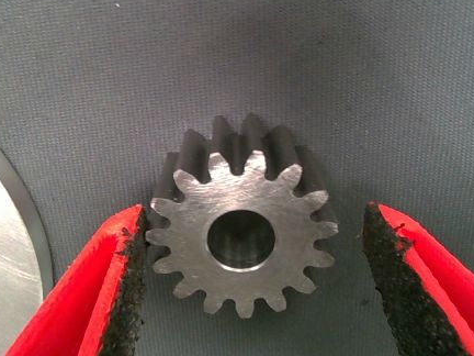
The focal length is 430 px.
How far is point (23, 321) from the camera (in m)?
0.121
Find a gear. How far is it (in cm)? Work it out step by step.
Position in the image: (241, 233)
Edge pixels: (152, 202), (337, 230)
Size in the image = sqrt((337 - 152)^2 + (230 - 202)^2) = 187 px
Actual size: about 3.9 cm
Depth = focal length * actual size / size in the image = 430 * 3.9 / 187 = 9.0 cm
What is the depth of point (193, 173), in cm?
8.4
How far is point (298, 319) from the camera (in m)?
0.130
